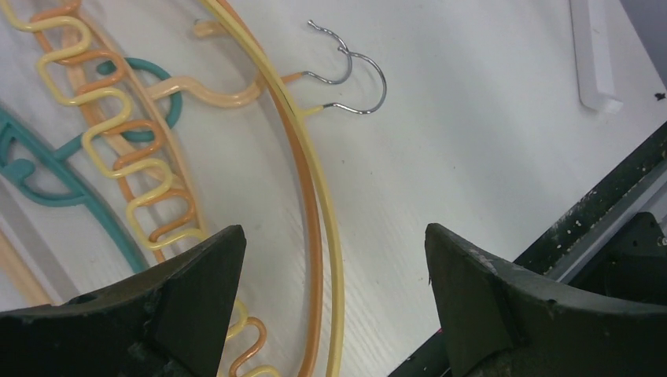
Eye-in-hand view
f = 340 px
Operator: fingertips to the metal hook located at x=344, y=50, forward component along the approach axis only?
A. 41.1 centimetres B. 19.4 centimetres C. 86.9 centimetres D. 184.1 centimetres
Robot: B.
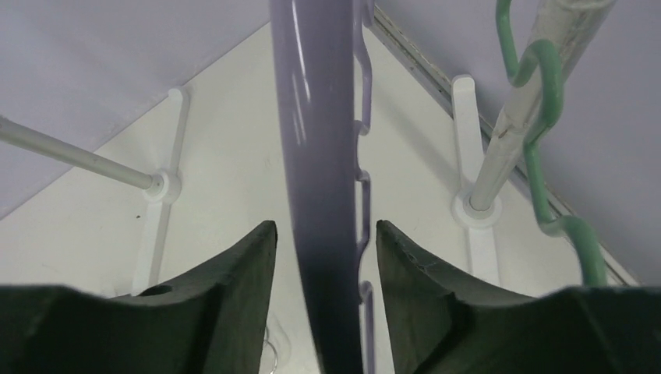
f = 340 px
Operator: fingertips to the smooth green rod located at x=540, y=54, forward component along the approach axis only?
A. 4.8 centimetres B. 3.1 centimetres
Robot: A.
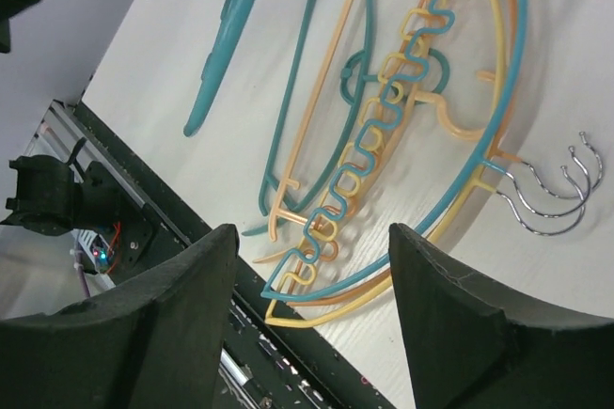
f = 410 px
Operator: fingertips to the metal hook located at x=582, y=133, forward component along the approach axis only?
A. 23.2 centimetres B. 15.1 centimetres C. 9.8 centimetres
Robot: B.
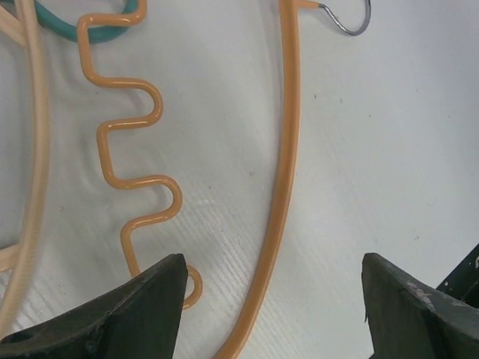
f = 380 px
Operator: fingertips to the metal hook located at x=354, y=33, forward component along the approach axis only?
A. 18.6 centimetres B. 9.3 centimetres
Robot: A.
